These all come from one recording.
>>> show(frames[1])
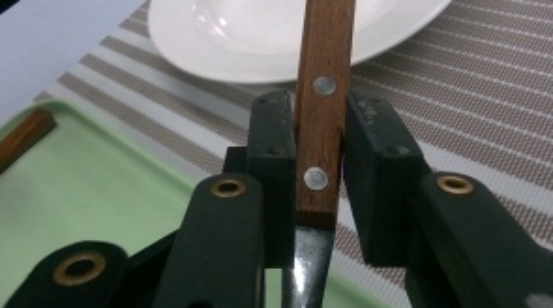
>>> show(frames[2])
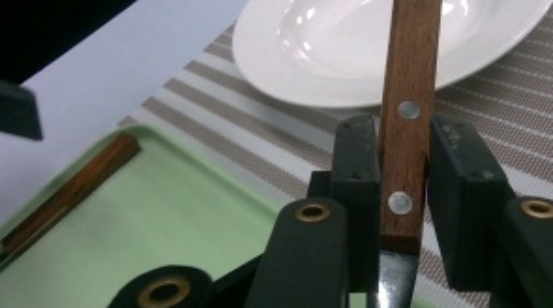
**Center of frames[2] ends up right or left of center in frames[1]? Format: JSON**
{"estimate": "left"}

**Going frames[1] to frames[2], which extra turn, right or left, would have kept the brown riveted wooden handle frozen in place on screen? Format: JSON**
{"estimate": "right"}

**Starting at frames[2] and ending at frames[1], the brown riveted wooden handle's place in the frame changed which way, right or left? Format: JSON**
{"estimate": "left"}

